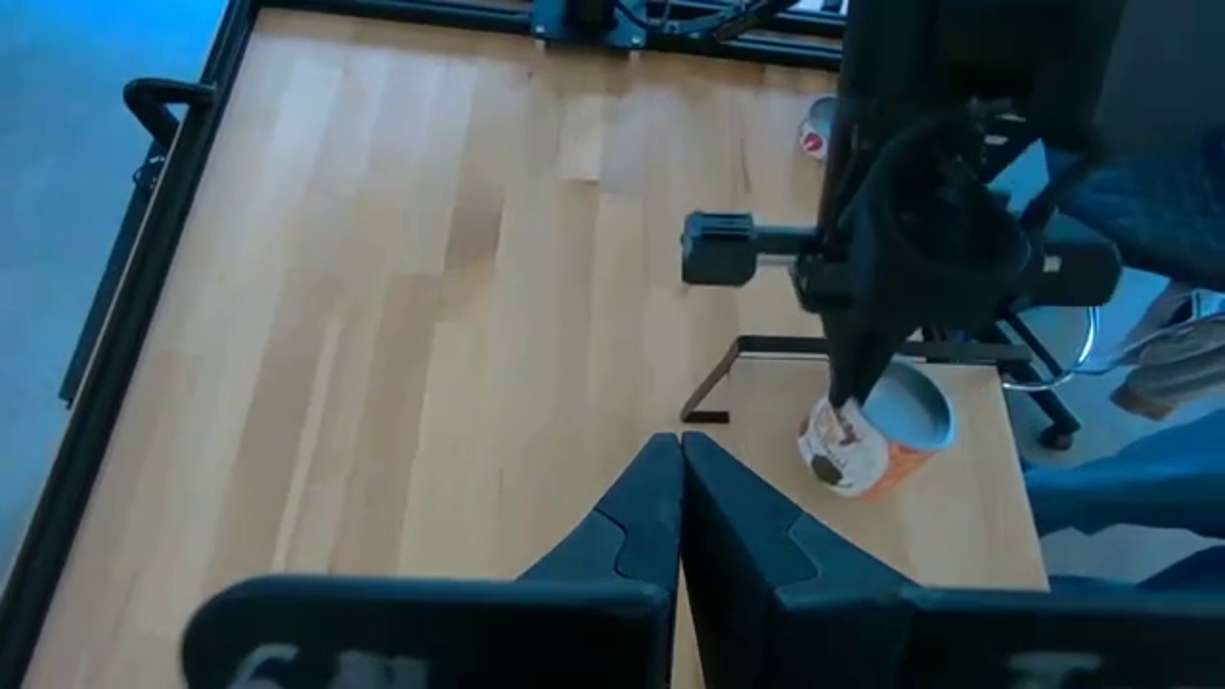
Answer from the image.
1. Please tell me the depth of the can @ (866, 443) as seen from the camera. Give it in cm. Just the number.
34.0
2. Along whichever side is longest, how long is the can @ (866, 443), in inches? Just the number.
3.5
